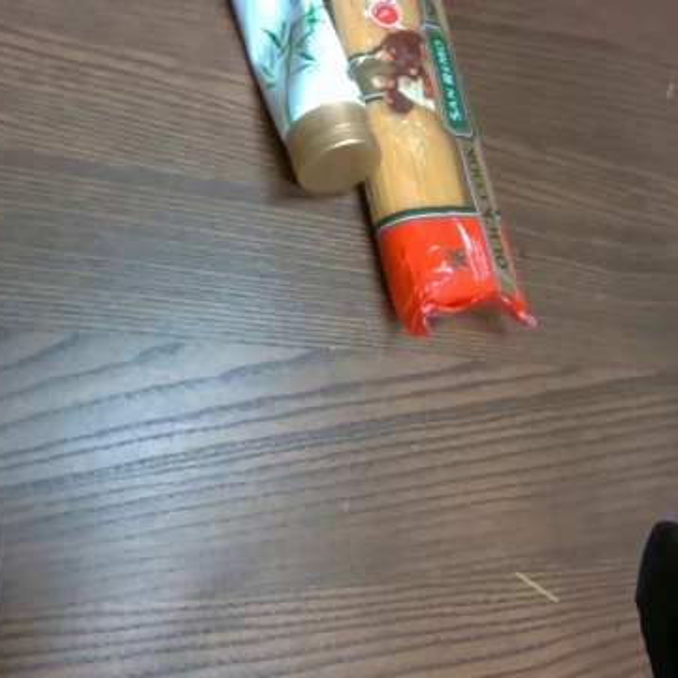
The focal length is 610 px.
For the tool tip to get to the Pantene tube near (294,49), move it 0.007m left, 0.068m up and 0.298m forward.
